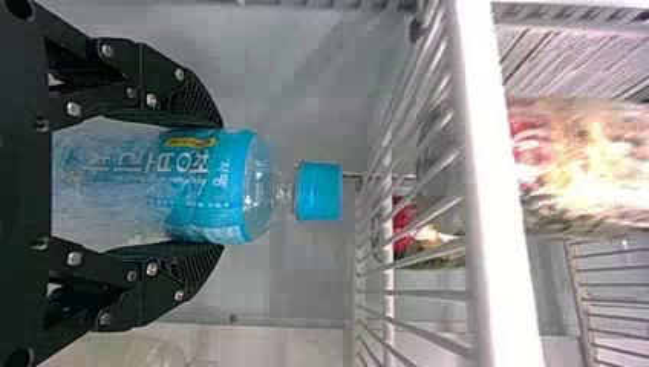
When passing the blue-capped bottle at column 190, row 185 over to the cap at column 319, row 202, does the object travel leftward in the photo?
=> no
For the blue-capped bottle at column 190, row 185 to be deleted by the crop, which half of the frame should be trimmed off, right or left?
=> left
